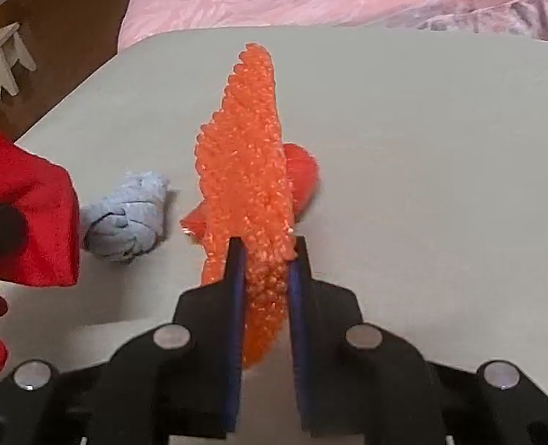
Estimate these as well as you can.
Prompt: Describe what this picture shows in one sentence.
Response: A black gripper is at a bright orange, bumpy-textured item above a pale grey surface, with a crumpled grey-blue item and some red items nearby.

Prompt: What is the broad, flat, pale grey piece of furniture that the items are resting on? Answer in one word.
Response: Table

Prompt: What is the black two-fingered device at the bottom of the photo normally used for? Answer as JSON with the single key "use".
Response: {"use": "grasping and holding objects"}

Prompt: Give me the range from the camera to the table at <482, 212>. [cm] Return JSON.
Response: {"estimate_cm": 25.0}

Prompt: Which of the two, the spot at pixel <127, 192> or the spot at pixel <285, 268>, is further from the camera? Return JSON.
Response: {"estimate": "spot at pixel <127, 192>"}

